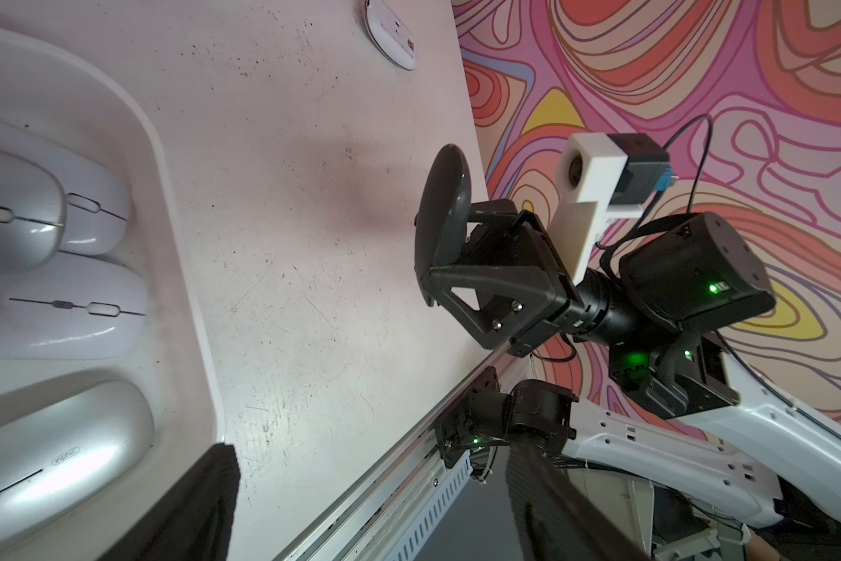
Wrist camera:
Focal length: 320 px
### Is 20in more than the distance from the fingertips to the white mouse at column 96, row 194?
yes

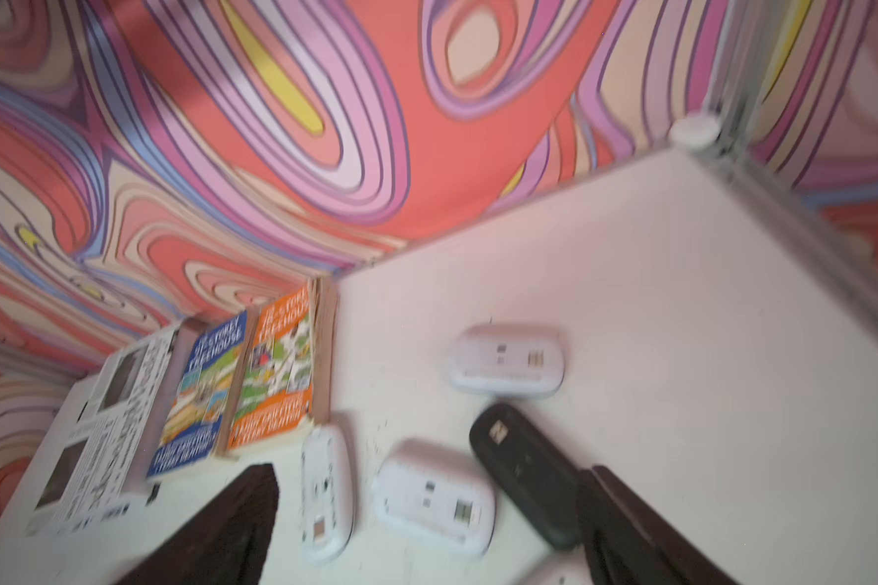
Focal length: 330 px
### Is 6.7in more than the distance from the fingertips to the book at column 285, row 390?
no

